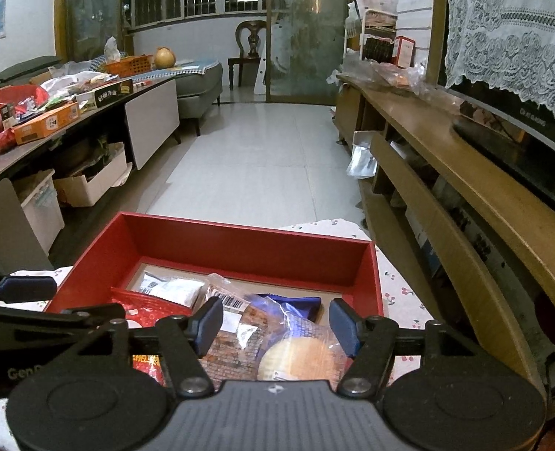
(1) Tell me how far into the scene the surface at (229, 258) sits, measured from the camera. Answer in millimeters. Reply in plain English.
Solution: The distance between the lens and the surface at (229, 258) is 296 mm.
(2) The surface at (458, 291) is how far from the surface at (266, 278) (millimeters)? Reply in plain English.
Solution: Going straight from the surface at (266, 278) to the surface at (458, 291) covers 257 mm.
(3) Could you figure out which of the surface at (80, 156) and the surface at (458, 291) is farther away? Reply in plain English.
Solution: Comparing the surface at (458, 291) and the surface at (80, 156), the more distant object is the surface at (80, 156).
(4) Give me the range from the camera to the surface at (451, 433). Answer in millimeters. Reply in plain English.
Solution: Relative to the camera, the surface at (451, 433) sits at a depth of 33 mm.
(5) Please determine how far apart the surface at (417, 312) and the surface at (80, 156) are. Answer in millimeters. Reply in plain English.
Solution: Between the surface at (417, 312) and the surface at (80, 156), the distance is 966 mm.
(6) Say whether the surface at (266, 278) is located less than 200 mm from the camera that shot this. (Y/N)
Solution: N
